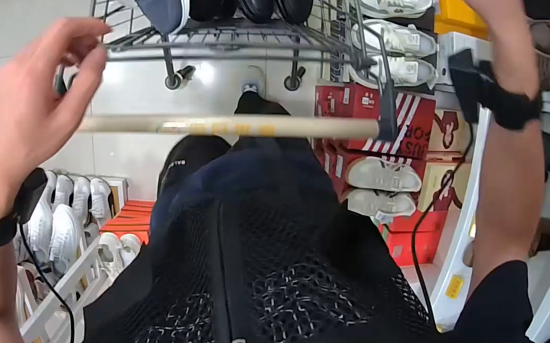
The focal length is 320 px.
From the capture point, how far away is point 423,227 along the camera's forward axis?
1350 millimetres

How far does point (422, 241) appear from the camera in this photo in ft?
4.521

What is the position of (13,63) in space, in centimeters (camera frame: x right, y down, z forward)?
(-18.6, -7.8, 16.5)

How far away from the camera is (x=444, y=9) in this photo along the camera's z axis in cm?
87.0

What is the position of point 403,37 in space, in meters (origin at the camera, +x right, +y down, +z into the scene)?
(0.396, -0.373, 0.831)

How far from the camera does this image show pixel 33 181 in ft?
0.803

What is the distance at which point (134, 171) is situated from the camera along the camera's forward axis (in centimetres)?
144.5

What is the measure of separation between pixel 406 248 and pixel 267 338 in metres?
1.362

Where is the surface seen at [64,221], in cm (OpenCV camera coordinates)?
(-71.6, 19.0, 93.3)

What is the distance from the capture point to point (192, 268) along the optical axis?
0.254 meters

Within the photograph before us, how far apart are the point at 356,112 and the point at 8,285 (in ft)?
3.176

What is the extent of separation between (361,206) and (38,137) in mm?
971

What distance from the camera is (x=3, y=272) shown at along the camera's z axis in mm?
232

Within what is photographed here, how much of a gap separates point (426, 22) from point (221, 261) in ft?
3.434

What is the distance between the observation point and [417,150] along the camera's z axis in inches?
41.75

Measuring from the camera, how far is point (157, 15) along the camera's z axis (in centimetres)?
47.8
